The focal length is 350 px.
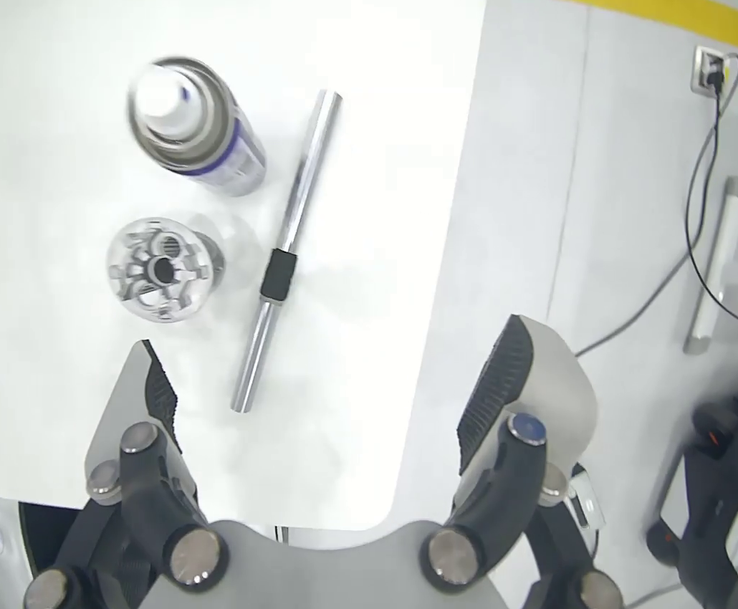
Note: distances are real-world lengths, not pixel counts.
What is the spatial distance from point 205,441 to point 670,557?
143.2cm

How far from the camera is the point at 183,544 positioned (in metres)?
0.054

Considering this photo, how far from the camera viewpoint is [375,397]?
0.893ft

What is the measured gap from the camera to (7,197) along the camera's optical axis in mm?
206

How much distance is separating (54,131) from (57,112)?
13mm

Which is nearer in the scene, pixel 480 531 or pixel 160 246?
pixel 480 531

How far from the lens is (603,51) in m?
0.839

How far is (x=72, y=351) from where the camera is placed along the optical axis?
0.233 metres

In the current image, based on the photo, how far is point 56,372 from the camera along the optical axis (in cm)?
23.5

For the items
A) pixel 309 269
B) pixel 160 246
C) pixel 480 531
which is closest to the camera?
pixel 480 531

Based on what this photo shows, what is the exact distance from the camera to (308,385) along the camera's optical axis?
0.261 metres

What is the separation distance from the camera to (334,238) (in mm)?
244

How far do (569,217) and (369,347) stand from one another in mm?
859

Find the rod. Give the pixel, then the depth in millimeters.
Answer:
[292,242], 236 millimeters

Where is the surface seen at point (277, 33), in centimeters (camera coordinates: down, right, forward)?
(-17.2, -5.9, 21.0)

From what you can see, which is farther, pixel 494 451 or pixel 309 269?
pixel 309 269

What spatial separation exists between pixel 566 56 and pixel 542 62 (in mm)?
67

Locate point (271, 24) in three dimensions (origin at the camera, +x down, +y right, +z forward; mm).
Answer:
(-177, -62, 208)

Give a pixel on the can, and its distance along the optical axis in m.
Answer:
(201, 132), 0.130 m
